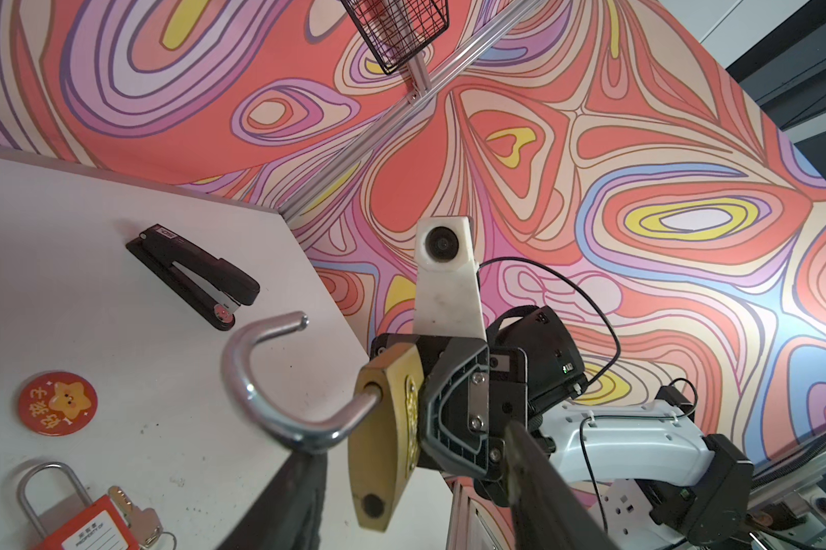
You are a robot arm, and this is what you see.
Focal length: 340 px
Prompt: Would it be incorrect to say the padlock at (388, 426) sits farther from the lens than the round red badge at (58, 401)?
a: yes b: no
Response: a

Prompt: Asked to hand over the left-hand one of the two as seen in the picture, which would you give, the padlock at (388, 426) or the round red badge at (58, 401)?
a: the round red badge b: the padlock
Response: a

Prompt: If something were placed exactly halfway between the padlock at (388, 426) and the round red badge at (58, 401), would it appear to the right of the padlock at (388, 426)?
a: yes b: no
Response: b

